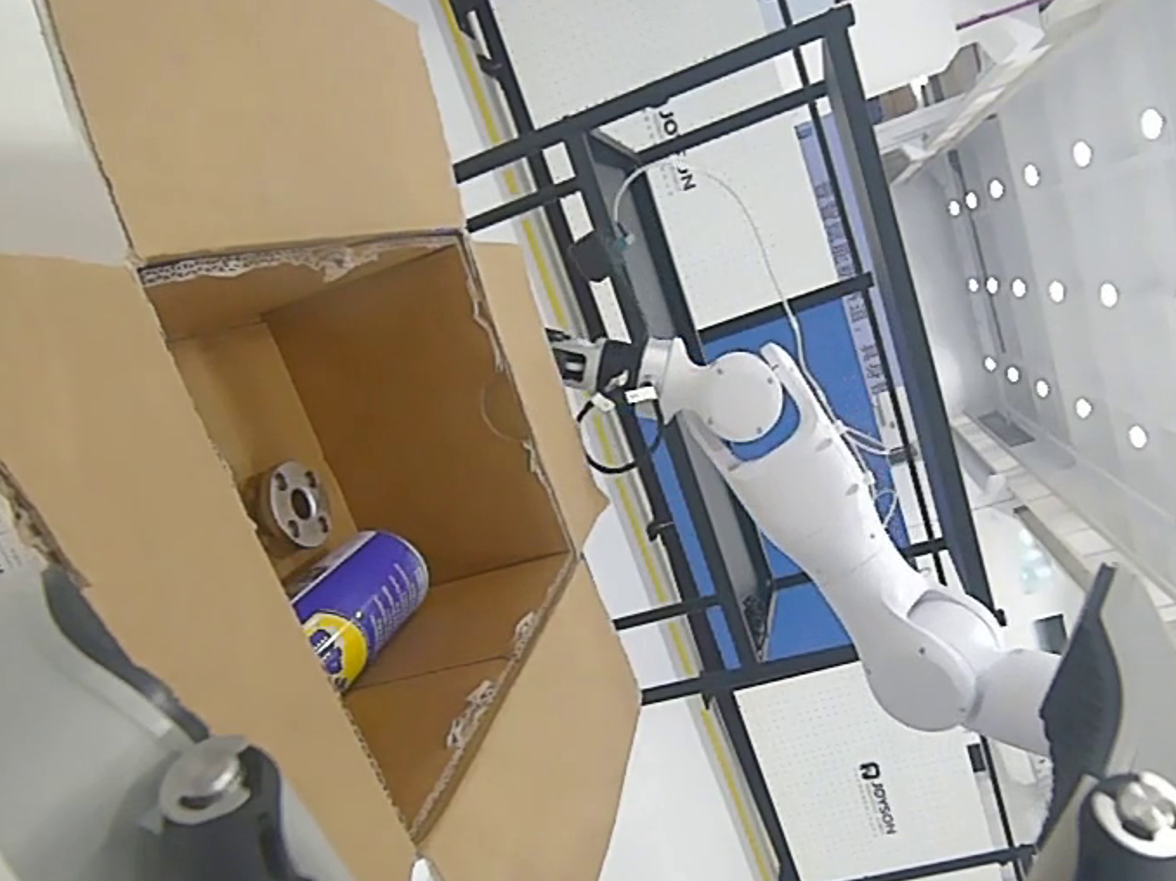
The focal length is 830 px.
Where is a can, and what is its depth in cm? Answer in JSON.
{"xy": [365, 592], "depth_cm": 48.8}
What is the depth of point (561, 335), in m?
0.765
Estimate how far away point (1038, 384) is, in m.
6.360
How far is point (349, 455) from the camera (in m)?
0.582
